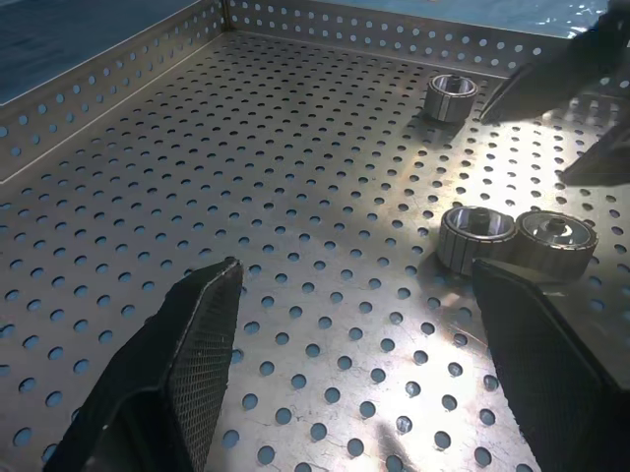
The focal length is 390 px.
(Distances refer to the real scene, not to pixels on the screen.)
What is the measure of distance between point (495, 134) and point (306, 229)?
0.175 m

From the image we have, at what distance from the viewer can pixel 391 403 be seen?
0.502 ft

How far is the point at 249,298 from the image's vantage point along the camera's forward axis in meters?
0.187

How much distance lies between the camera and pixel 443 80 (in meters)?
0.290

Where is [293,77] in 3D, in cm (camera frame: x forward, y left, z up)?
(34.2, 1.8, 14.4)

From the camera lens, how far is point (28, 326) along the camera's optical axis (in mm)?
177

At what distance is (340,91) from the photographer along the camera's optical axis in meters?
0.324

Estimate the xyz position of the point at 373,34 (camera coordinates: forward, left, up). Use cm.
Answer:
(36.9, -5.8, 19.8)

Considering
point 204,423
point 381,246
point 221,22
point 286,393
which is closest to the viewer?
point 204,423

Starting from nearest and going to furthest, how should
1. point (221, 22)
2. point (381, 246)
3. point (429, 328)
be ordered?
point (429, 328), point (381, 246), point (221, 22)

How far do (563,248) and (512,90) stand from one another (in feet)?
0.285

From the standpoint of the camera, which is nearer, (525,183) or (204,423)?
(204,423)

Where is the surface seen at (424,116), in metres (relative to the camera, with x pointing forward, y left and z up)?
(0.300, -0.087, 0.096)

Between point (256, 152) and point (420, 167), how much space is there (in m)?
0.113

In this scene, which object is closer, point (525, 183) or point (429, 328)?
point (429, 328)

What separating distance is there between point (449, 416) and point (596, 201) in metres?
0.175

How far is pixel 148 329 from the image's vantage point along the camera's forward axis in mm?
69

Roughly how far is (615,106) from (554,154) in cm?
10.4

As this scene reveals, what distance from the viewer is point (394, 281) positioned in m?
0.194

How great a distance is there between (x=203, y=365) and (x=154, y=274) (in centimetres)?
13.9

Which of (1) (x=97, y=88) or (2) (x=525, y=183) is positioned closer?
(2) (x=525, y=183)

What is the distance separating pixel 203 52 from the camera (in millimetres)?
382

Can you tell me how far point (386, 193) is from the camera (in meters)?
0.239
